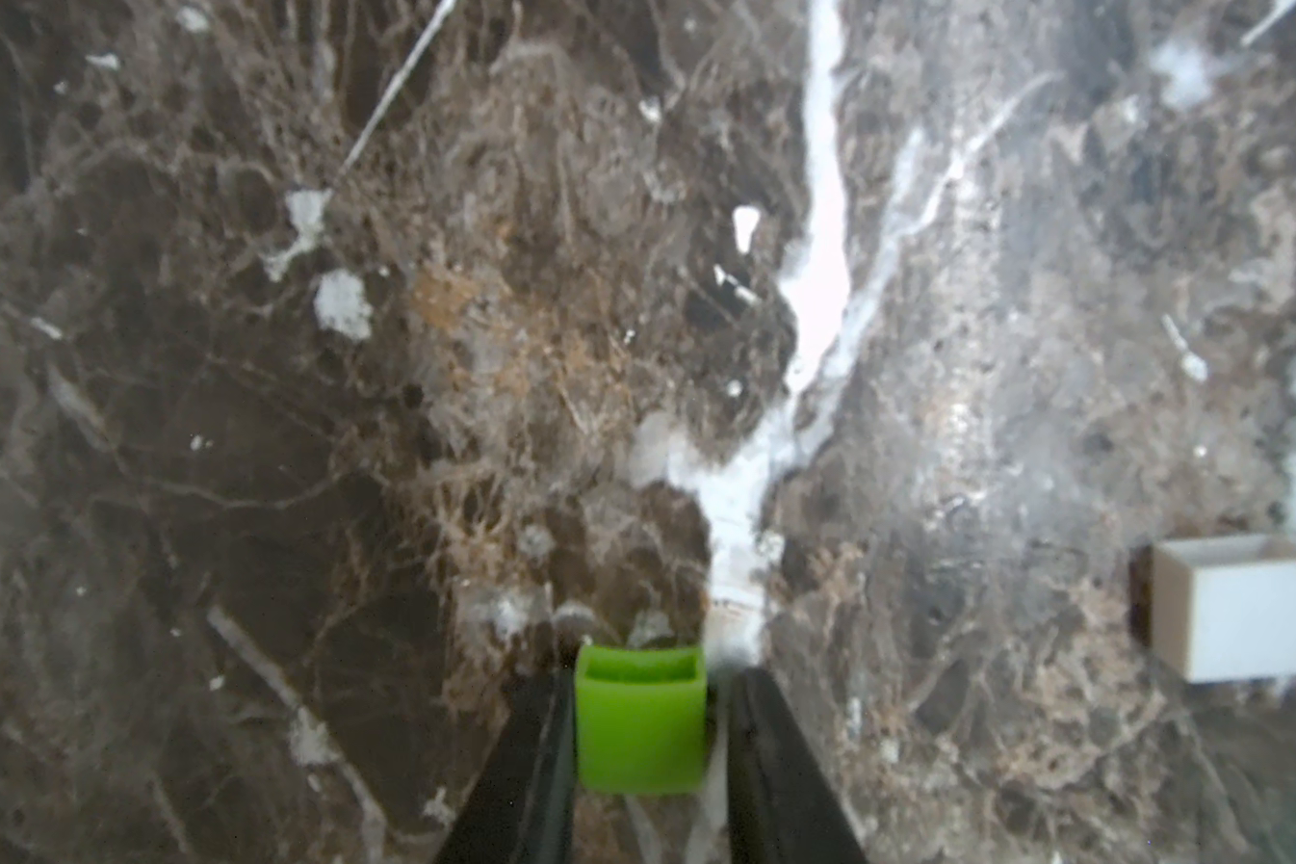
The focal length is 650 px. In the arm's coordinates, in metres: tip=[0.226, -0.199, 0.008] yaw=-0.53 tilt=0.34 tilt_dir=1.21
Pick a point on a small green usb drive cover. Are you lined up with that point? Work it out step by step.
Small green usb drive cover: at (639, 725)
Going straight down, the gripper lands at: (647, 704)
Offset right in the picture ~ -0.001 m
Offset up in the picture ~ 0.000 m
Picture right, in the arm's axes = (cos(yaw), sin(yaw)) = (cos(-0.53), sin(-0.53)) = (0.863, -0.506)
Picture up, in the arm's axes = (-sin(yaw), cos(yaw)) = (0.506, 0.863)
Move = offset right * picture right + offset up * picture up = -0.001 * (0.863, -0.506) + 0.000 * (0.506, 0.863) = (-0.001, 0.001) m
Target = tip + move = (0.226, -0.199) + (-0.001, 0.001) = (0.225, -0.198) m
Length of the move = sqrt((-0.001)**2 + 0.001**2) = 0.001 m
Lined up (within 0.02 m)? 0.001 < 0.02, so yes
